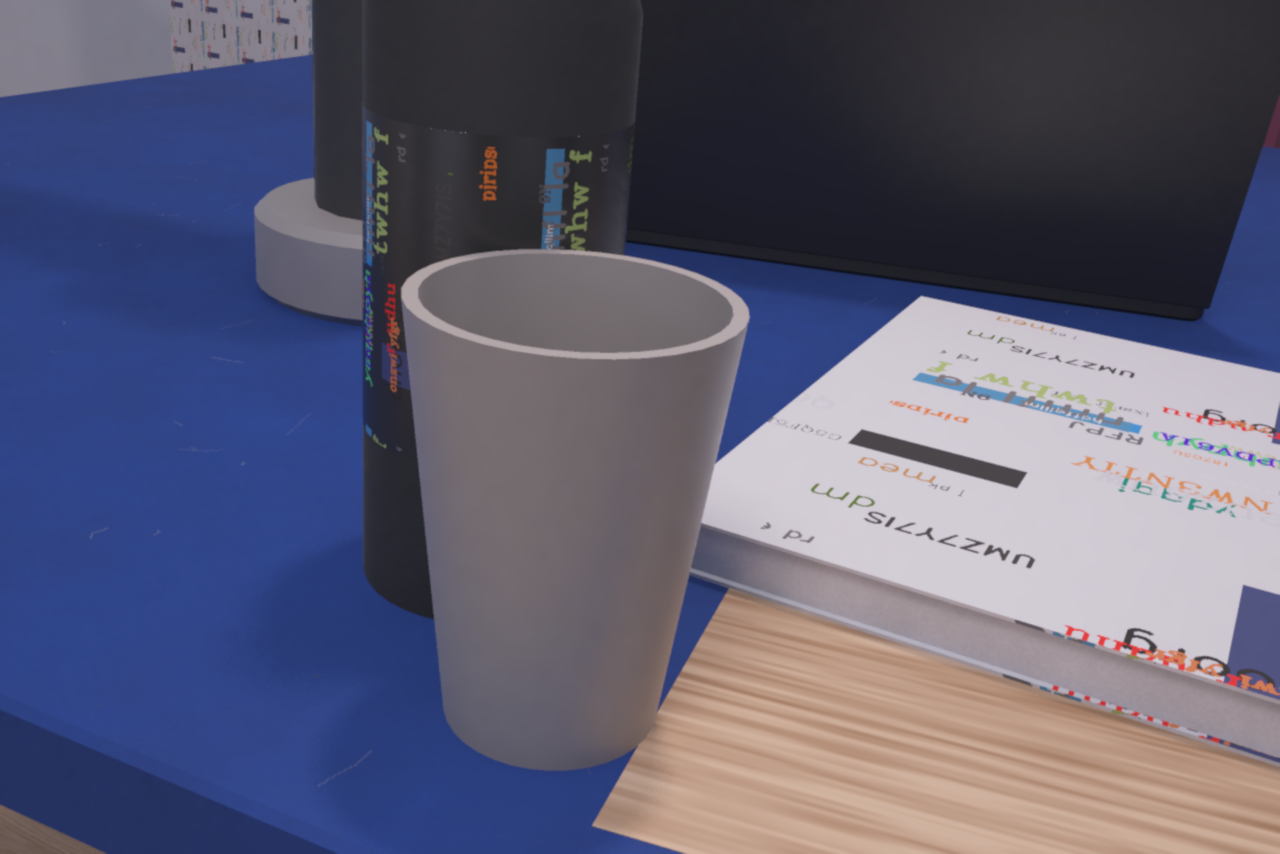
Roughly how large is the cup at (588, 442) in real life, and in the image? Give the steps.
Real span ≈ 10.4 cm
Endpoints: (569, 250), (621, 755)
Span in the image = sqrt((621 - 569)^2 + (755 - 250)^2) = 508 px
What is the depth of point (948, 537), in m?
0.34
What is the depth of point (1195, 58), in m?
0.52
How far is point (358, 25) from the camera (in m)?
0.47
